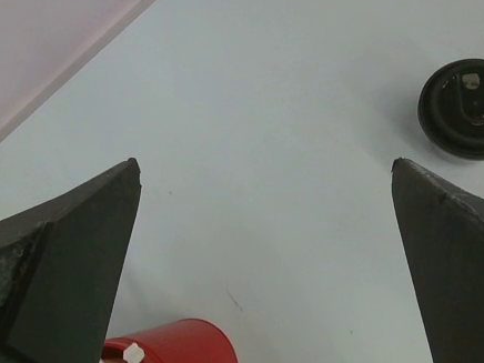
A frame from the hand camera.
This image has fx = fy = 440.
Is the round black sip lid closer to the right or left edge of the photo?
right
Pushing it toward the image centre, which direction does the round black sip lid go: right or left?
left
